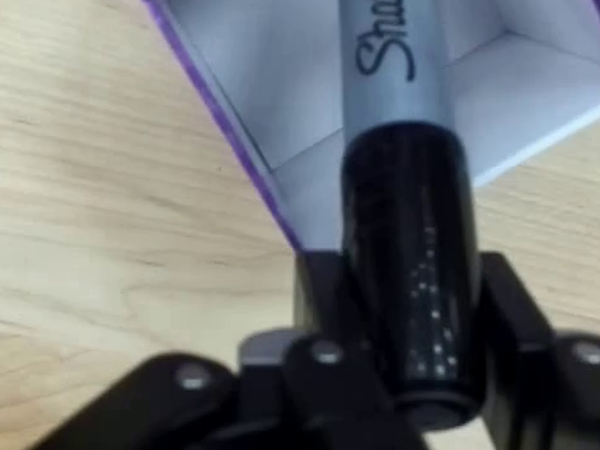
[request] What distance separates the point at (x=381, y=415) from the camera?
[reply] 4.2 inches
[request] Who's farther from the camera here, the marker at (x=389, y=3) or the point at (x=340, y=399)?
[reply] the marker at (x=389, y=3)
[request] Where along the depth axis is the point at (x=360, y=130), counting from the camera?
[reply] 6.7 inches
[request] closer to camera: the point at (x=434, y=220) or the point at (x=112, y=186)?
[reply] the point at (x=434, y=220)
